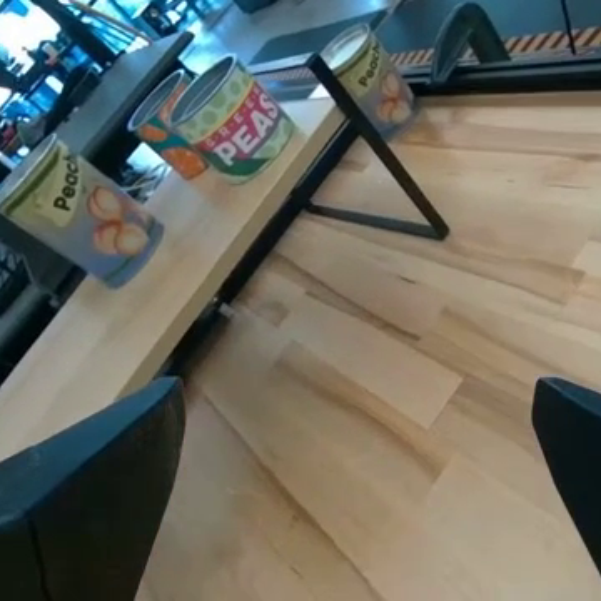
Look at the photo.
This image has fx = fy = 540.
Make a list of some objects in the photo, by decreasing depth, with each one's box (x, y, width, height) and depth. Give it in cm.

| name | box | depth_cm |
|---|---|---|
| green pear can | [321, 23, 93, 114] | 51.7 |
| green pear can | [172, 55, 123, 129] | 33.3 |

